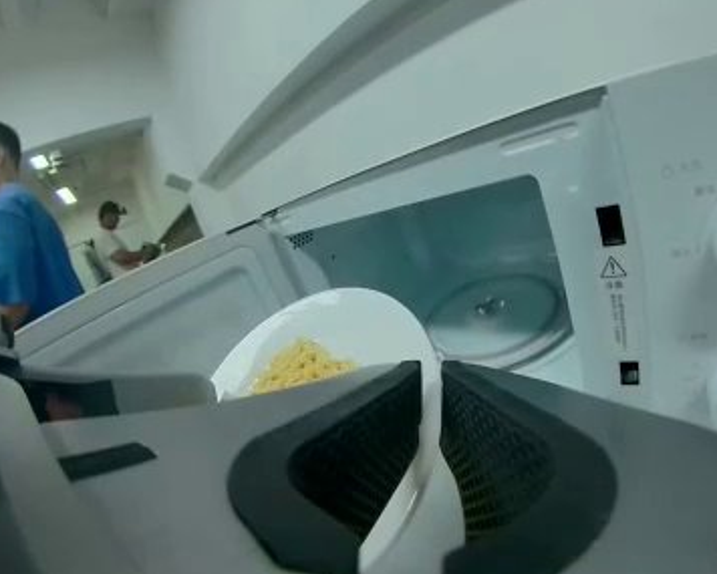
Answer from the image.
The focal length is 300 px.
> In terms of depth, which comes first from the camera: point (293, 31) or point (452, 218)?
point (452, 218)
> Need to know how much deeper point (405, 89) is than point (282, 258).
20.3 inches
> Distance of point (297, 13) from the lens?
32.5 inches
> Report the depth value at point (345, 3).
26.8 inches
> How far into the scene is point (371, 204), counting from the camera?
8.8 inches
